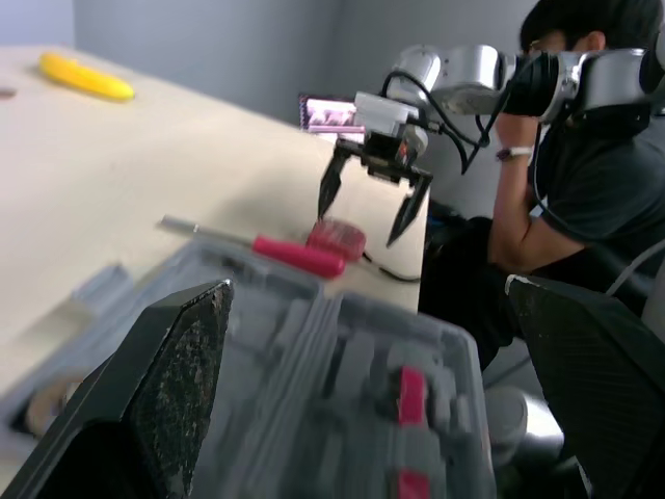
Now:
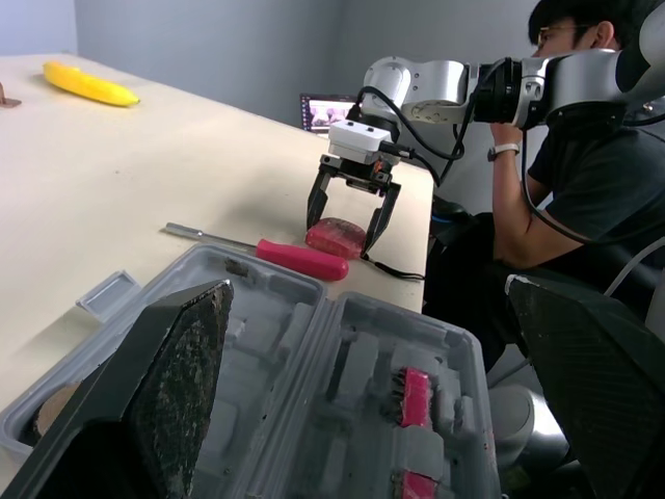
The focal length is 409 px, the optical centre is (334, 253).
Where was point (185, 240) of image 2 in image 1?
[181, 236]
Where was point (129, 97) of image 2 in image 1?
[126, 90]
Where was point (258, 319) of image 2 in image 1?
[254, 315]
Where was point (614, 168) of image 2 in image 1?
[608, 175]
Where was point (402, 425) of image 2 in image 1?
[398, 424]
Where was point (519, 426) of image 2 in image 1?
[511, 428]
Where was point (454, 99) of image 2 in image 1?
moved
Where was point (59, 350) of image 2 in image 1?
[52, 341]
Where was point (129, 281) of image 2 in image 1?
[123, 275]
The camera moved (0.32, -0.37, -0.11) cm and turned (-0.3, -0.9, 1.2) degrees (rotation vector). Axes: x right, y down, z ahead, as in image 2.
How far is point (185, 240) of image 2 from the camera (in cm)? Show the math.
In image 1: (181, 236)
Lens distortion: small
Corrected for the turn = (181, 236) rotated by (0.3, 0.9, -1.2) degrees = (188, 237)
Shift in x = 188 − 185 = 3 px, too small to triangulate
Depth ≈ 37.9 cm
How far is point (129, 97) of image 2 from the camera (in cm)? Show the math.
In image 1: (126, 90)
Lens distortion: small
Corrected for the turn = (126, 90) rotated by (0.3, 0.9, -1.2) degrees = (130, 93)
Shift in y = 93 − 97 = -4 px, too small to triangulate
Depth ≈ 59.9 cm
